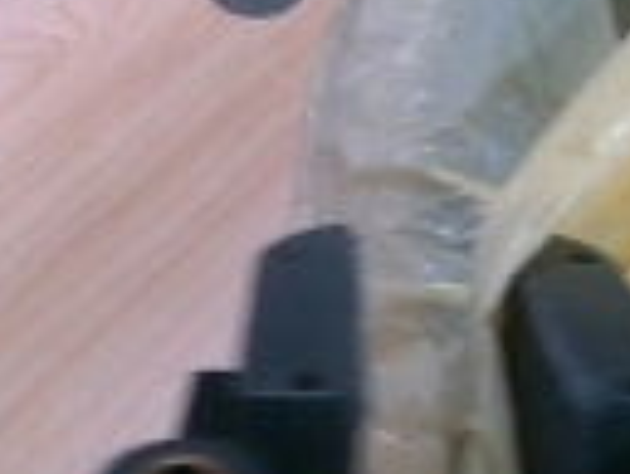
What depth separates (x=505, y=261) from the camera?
4.40 inches

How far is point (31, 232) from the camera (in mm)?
444

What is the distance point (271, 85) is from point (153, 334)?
0.137m

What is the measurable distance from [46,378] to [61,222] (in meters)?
0.072

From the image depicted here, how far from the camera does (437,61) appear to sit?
138 mm

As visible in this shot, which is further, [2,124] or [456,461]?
[2,124]

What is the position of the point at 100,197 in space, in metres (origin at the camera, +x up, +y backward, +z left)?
(0.015, -0.455, 0.090)

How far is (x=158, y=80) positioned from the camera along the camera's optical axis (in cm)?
49.2

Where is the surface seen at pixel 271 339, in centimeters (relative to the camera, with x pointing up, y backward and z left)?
(-0.9, -9.1, 0.4)

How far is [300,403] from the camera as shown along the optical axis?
8.2 cm

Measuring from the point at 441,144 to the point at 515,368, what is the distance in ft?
0.122

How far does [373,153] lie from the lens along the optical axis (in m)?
0.130

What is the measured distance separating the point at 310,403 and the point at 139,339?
0.344m

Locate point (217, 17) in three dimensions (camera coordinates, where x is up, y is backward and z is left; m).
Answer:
(0.102, -0.517, 0.045)

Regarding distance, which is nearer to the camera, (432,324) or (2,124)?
(432,324)

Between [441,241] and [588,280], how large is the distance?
0.020m

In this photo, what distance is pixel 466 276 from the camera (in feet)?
0.369

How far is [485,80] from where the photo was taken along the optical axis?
0.138 metres

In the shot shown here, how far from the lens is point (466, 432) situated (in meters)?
0.101

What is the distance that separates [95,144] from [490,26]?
0.346 metres
